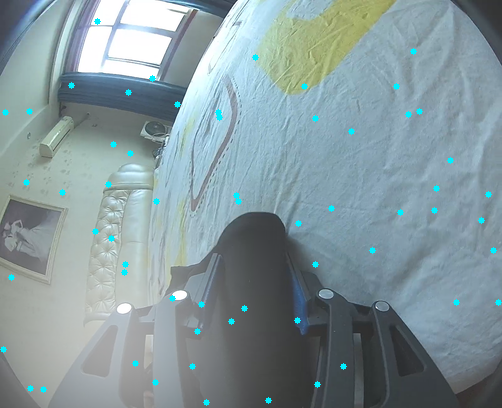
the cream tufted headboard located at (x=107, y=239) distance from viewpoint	1283 mm
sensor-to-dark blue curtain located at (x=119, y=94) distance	1985 mm
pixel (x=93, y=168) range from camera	1765 mm
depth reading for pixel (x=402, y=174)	71 mm
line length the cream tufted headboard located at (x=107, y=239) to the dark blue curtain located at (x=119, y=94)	2256 mm
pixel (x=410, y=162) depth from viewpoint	67 mm
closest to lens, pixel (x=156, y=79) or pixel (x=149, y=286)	pixel (x=149, y=286)
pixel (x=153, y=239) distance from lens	1177 mm
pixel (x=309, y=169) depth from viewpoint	125 mm
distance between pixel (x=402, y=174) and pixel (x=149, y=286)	1404 mm
